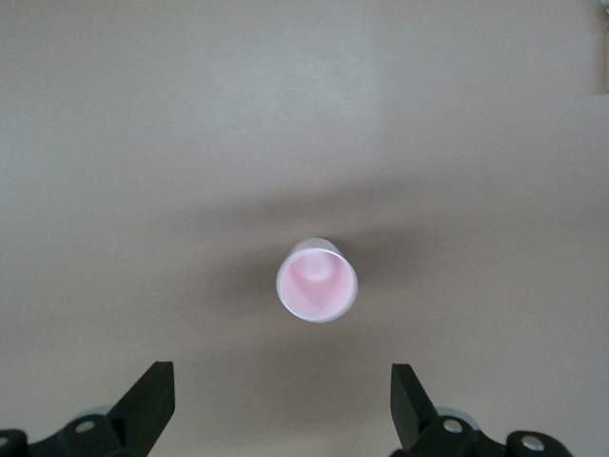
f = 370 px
Under 20 inches from my fingertips to the pink cup at (x=316, y=278)? -> yes
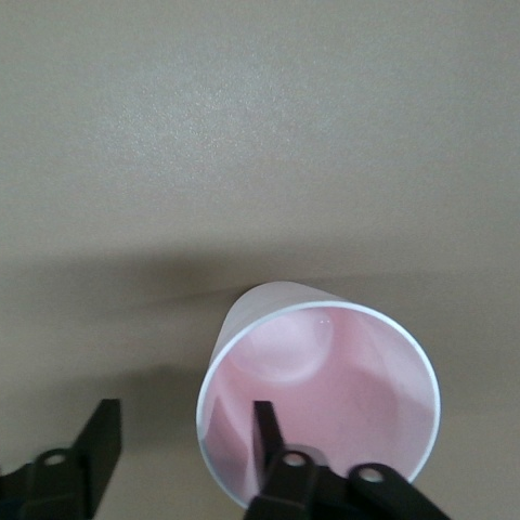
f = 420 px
Under 5 inches from my fingertips to the pink cup at (x=347, y=378)? -> yes
